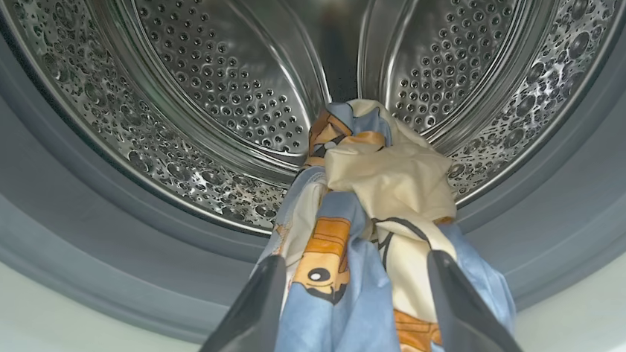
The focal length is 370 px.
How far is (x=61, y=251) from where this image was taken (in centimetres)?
15.7

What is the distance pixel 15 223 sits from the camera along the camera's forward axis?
151 millimetres

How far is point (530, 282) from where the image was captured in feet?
0.55

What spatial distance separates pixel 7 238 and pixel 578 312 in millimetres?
262

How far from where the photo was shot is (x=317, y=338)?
0.12 meters

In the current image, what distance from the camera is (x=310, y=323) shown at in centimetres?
12.7

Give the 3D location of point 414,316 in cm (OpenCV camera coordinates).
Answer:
(4.0, 5.6, 13.8)

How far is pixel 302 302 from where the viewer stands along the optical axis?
0.13 metres

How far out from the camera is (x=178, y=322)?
0.17 m

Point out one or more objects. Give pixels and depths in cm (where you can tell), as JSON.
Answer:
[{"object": "washing machine", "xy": [193, 84]}, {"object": "clothes", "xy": [386, 181], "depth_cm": 18.1}]

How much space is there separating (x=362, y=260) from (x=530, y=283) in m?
0.09

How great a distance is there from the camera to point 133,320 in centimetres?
16.8

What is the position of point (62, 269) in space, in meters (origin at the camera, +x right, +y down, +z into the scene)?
(-0.106, 0.039, 0.158)

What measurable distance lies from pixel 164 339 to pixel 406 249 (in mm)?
130

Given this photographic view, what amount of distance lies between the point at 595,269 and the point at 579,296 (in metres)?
0.02
